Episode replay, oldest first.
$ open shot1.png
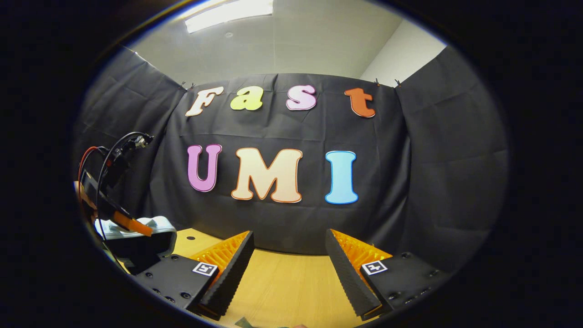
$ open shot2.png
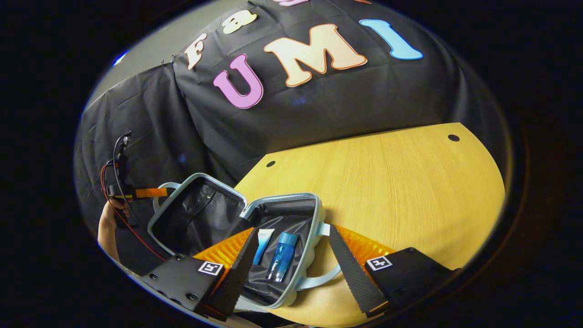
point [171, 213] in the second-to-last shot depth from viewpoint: 71.1 cm
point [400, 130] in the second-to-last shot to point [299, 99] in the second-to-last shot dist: 72.0 cm
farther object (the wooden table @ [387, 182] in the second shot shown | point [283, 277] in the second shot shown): The wooden table @ [387, 182] in the second shot shown
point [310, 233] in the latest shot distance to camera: 24.8 cm
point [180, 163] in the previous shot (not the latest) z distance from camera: 75.6 cm
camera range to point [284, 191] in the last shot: 51.4 cm
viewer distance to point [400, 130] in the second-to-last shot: 75.6 cm
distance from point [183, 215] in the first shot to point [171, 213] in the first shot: 12.7 cm
